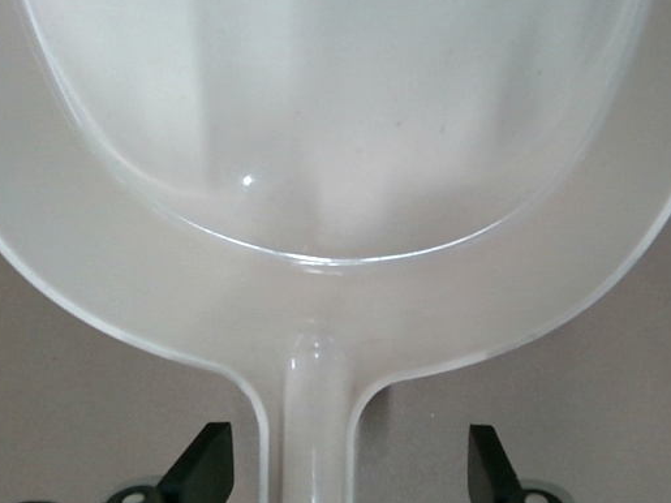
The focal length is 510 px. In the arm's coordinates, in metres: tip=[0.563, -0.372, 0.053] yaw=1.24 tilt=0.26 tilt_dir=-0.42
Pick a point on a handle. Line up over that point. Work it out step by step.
Handle: at (314, 448)
Spot straight below the gripper: (349, 460)
Error right in the image ~ -0.011 m
Error up in the image ~ 0.005 m
Image right, in the arm's axes = (cos(yaw), sin(yaw)) = (cos(1.24), sin(1.24)) = (0.325, 0.946)
Image up, in the arm's axes = (-sin(yaw), cos(yaw)) = (-0.946, 0.325)
Move = error right * image right + error up * image up = -0.011 * (0.325, 0.946) + 0.005 * (-0.946, 0.325) = (-0.008, -0.009) m
Target = tip + move = (0.563, -0.372) + (-0.008, -0.009) = (0.555, -0.381) m
Length of the move = sqrt((-0.008)**2 + (-0.009)**2) = 0.012 m
Lined up to begin with (within 0.02 m)? 0.012 < 0.02, so yes
